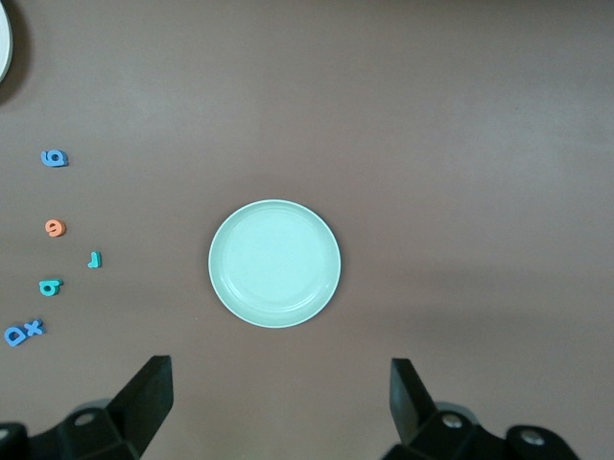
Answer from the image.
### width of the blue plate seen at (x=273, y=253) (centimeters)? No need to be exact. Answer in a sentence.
Width-wise, the blue plate seen at (x=273, y=253) comes in at 20 centimeters.

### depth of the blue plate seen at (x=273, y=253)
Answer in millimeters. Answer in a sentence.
Looking through the camera, the blue plate seen at (x=273, y=253) is about 577 millimeters away.

